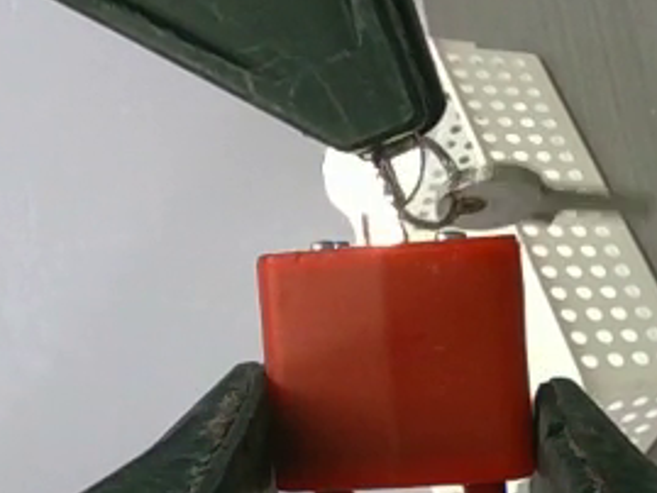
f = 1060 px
Need to know how much deeper the spot at pixel (59, 367) is than the spot at pixel (213, 447). Answer: 24.8 in
Need to know how much deeper the spot at pixel (13, 174) is than the spot at pixel (543, 418). Answer: 26.0 in
Need to know how much deeper the spot at pixel (411, 357) is than the spot at pixel (203, 460). Answer: 0.8 in
If you measured straight from the spot at pixel (59, 367) to the spot at pixel (411, 357) with a ruler, what would you get? Answer: 25.5 in
